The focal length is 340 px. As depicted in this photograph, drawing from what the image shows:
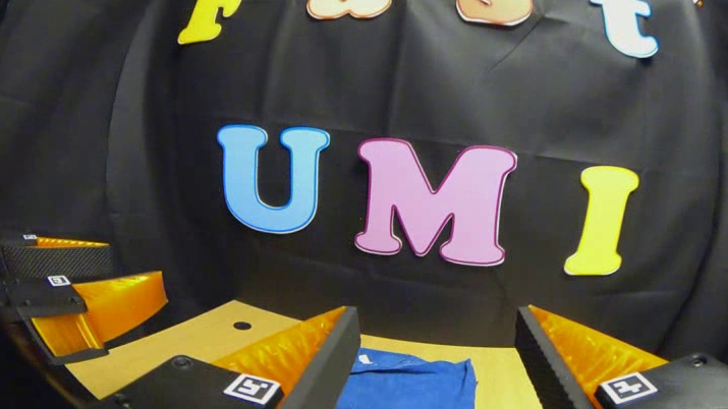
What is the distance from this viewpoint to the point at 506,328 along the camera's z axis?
741 mm

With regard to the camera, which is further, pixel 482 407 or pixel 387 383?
pixel 387 383

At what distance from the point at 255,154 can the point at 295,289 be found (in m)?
0.435

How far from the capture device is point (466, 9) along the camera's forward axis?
62.7 centimetres

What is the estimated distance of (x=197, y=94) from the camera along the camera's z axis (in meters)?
0.837

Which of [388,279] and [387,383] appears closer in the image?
[387,383]

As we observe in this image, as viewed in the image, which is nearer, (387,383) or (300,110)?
(387,383)

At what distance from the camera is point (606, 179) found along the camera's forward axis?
587 millimetres

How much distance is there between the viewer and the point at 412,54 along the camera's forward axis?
2.198 ft

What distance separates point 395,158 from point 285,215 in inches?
13.04

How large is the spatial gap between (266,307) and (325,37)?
90.1cm

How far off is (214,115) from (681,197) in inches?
50.49

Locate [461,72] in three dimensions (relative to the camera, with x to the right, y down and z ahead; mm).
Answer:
(211, -332, 648)

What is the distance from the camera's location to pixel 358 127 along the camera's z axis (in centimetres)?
75.1

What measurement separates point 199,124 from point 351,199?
0.528m

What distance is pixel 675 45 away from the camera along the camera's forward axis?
17.92 inches

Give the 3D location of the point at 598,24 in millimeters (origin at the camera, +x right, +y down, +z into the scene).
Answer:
(552, -488, 522)

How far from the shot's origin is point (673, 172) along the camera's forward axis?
523 mm

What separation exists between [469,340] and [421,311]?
0.552 feet

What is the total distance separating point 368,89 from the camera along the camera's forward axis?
0.727 m

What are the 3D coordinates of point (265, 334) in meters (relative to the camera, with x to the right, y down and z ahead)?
(-0.295, 0.423, 0.844)
